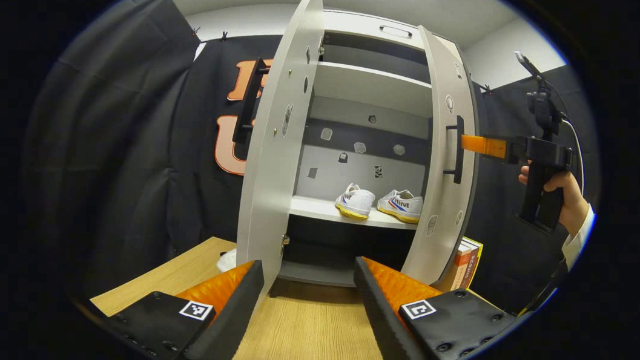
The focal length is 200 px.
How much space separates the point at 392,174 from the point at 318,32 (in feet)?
2.002

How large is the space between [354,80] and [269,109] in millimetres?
471

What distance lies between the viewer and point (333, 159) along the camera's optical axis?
722 millimetres

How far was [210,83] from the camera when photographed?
2.656 feet

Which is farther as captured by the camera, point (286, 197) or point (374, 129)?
point (374, 129)

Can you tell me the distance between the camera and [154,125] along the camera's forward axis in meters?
0.602

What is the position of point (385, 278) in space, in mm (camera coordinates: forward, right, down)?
(108, 44, 74)

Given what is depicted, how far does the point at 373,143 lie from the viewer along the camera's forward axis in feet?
2.342

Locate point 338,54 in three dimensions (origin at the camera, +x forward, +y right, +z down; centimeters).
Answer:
(57.9, 7.9, -52.8)

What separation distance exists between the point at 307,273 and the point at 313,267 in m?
0.043

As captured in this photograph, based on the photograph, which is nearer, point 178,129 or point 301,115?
point 301,115

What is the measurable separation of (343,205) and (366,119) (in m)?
0.435

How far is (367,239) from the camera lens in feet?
2.393

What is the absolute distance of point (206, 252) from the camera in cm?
68.3

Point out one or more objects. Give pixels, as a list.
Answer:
- wooden table (309, 328)

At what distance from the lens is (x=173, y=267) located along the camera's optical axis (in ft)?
1.519

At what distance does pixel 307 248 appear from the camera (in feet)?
2.077

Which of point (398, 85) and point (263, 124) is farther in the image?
point (398, 85)
